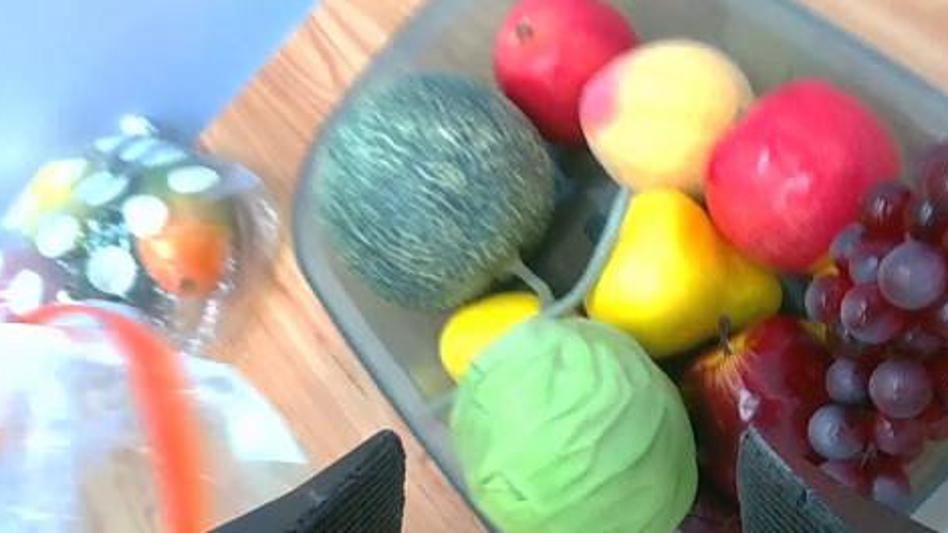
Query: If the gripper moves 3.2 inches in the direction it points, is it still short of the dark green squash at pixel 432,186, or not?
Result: Yep
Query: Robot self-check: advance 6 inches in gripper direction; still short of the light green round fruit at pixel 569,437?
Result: Nope
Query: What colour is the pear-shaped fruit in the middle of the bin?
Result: The pear-shaped fruit is yellow.
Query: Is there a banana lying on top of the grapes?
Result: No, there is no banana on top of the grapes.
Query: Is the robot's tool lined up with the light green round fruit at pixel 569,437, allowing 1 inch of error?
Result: Nope
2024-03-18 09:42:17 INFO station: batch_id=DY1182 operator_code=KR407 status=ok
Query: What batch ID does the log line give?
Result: DY1182
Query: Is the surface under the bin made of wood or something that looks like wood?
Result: Yes, the surface has a wood-grain look.
